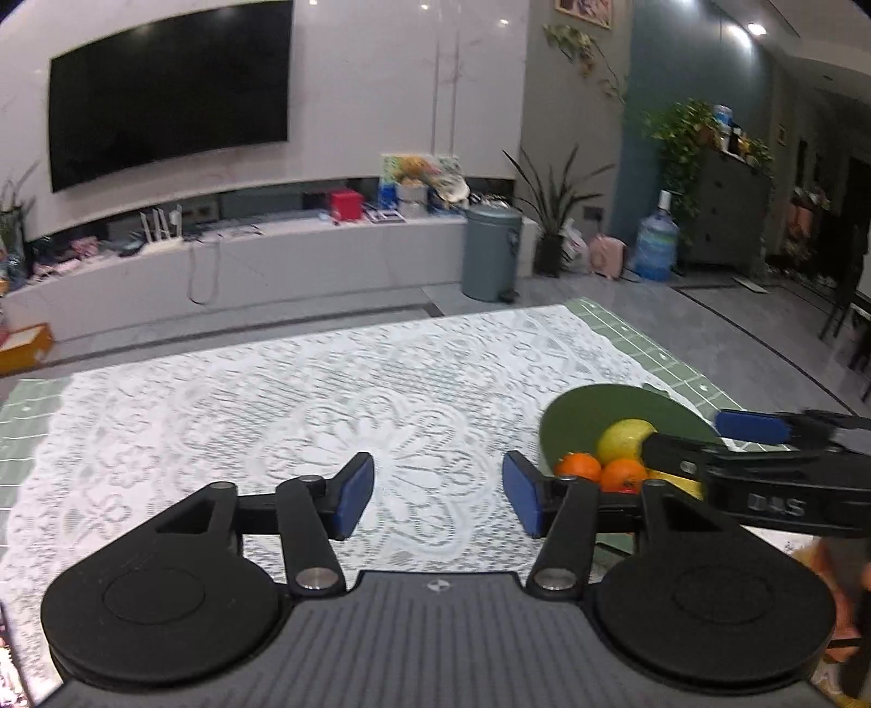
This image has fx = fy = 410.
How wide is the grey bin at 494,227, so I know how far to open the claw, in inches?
9.3 in.

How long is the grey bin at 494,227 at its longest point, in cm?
42.7 cm.

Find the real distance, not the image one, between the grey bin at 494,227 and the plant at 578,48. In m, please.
1.379 m.

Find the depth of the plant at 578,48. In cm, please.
171.3 cm.

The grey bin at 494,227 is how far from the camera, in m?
1.636 m.

